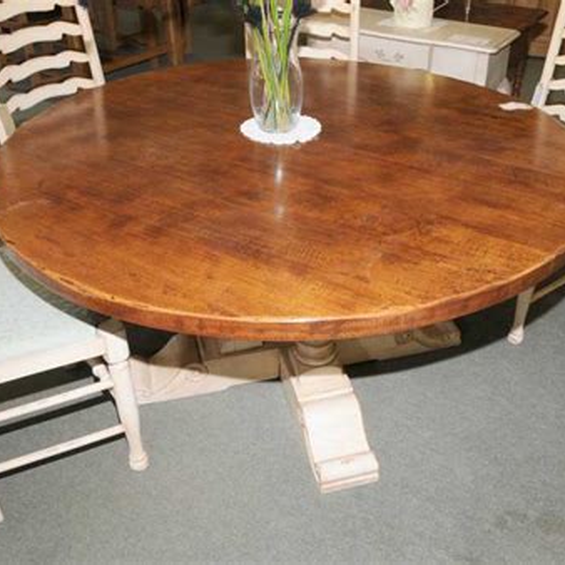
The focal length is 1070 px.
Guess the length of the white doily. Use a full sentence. Based on the photo, the length of the white doily is estimated at 0.19 meters.
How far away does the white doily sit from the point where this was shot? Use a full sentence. The photo places the white doily at a depth of 2.60 meters.
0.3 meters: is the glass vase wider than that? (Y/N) N.
